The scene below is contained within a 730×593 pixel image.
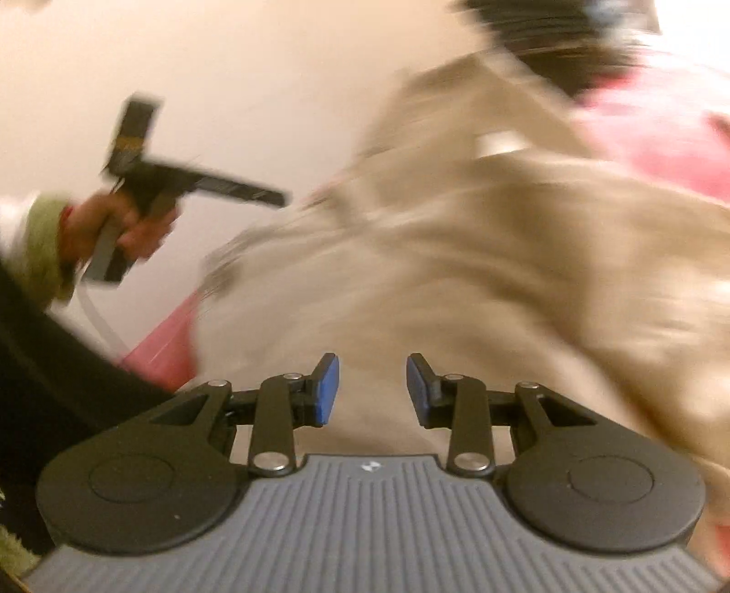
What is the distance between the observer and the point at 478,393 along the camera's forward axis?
0.288 ft

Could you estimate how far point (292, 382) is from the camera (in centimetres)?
9.9

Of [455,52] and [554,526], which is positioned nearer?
[554,526]

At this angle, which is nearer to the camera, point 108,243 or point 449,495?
point 449,495

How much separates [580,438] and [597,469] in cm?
1.1

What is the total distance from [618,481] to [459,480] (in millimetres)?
32

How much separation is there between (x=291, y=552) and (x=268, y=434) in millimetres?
33

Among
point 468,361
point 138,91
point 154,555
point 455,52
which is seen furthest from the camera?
point 455,52

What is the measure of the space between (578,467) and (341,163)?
1193 millimetres

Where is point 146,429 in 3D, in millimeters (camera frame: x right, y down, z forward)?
(-52, 28, 61)

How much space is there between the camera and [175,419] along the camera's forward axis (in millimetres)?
74

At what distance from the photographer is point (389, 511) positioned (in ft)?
0.16

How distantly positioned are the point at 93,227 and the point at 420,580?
0.37 meters

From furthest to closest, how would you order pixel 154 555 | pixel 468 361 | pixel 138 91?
pixel 138 91, pixel 468 361, pixel 154 555

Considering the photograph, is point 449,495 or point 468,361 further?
point 468,361

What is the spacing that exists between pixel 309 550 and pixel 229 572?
0.01 meters

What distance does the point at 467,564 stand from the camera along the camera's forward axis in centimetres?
3.6

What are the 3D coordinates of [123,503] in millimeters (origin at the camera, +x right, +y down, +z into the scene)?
(-43, 34, 40)

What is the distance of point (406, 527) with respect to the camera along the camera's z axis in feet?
0.14

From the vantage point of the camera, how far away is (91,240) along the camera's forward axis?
0.25 meters

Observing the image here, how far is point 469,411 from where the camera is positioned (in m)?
0.08

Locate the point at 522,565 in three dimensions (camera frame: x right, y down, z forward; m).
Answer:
(0.021, 0.037, 0.034)

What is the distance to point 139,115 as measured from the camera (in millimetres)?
259
